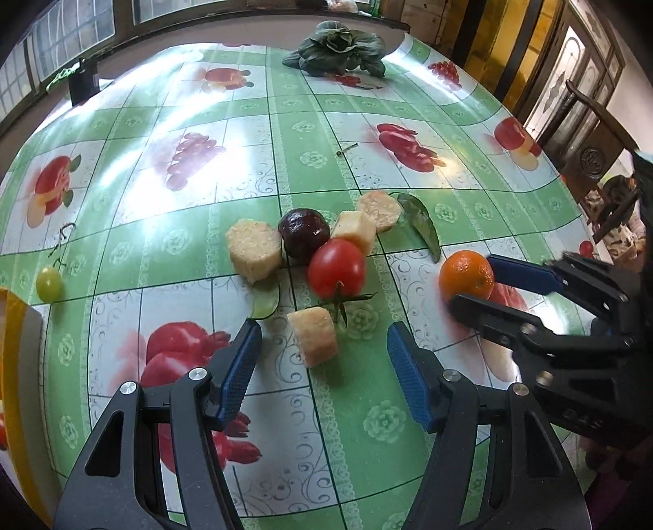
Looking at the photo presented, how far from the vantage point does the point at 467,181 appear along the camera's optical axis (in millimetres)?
217

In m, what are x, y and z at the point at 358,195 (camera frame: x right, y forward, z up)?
(0.026, 0.183, 0.054)

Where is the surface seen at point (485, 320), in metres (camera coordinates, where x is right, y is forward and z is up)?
(0.080, 0.103, -0.027)

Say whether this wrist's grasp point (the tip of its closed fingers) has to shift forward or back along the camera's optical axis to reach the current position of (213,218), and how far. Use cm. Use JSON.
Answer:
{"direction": "forward", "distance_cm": 2.7}

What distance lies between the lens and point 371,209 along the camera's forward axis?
160 millimetres

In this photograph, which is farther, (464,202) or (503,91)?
(503,91)

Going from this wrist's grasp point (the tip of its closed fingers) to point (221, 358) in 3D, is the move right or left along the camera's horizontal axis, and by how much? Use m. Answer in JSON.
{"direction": "left", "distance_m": 0.039}

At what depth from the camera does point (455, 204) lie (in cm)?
19.4

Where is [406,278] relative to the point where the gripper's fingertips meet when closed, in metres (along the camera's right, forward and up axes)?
(0.052, 0.021, 0.027)

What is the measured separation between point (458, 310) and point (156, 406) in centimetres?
14.5

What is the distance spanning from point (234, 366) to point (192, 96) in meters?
0.342

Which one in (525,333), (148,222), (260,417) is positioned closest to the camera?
(525,333)

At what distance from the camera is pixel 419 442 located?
0.102 m

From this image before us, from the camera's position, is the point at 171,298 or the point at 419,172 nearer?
the point at 171,298

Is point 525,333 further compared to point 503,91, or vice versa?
point 503,91

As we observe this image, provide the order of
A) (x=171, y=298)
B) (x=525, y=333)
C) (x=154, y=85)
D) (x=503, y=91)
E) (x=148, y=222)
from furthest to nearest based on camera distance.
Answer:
(x=503, y=91) > (x=154, y=85) > (x=148, y=222) > (x=171, y=298) > (x=525, y=333)

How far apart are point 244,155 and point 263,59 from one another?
31.2 centimetres

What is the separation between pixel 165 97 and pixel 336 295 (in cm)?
34.1

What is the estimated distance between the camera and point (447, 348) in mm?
131

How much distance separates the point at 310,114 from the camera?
9.56 inches

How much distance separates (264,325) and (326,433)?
0.064m

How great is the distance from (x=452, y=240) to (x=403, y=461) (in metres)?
0.153

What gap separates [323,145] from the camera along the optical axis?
21.1 centimetres

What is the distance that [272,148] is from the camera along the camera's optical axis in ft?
0.663

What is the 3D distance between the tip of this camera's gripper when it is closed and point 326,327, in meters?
0.024

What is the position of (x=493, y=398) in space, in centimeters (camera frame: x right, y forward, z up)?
(5.9, 6.3, -4.6)

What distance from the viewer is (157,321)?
119 mm
